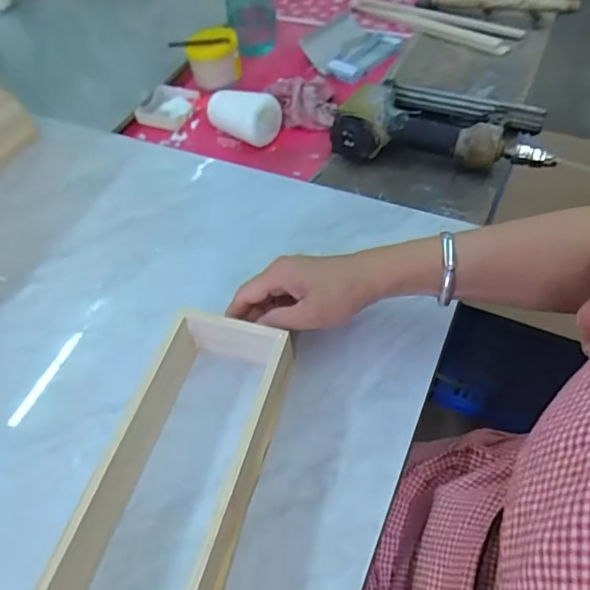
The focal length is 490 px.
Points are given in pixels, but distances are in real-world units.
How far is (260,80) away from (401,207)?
0.386 m

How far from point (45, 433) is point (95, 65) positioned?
66.3 cm

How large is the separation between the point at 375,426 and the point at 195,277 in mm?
240

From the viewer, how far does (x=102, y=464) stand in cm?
40.4

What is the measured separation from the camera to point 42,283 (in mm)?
528

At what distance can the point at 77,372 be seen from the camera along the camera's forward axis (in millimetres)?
463

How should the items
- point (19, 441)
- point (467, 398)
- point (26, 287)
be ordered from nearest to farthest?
point (19, 441), point (26, 287), point (467, 398)

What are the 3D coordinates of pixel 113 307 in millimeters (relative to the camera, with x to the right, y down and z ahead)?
(-188, 13, 506)

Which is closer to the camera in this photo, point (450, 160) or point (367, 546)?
point (367, 546)

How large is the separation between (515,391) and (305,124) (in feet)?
2.416

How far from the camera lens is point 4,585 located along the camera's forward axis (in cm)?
36.0

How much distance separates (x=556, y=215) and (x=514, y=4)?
0.578 meters

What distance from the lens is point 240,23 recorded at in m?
0.798

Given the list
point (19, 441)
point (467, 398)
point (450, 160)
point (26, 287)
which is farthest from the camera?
point (467, 398)

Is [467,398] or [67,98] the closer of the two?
[67,98]

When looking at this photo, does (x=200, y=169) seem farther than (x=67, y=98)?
No

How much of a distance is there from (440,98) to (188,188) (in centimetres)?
35.5

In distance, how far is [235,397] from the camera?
1.416ft

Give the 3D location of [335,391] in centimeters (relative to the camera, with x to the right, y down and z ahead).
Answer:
(3.6, 8.5, 42.8)

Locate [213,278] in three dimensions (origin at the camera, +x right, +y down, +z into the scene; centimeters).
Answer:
(-8.6, -1.7, 51.0)

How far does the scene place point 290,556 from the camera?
1.154 ft

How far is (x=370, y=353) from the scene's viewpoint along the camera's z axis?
17.43 inches

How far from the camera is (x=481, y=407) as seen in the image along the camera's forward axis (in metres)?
1.074
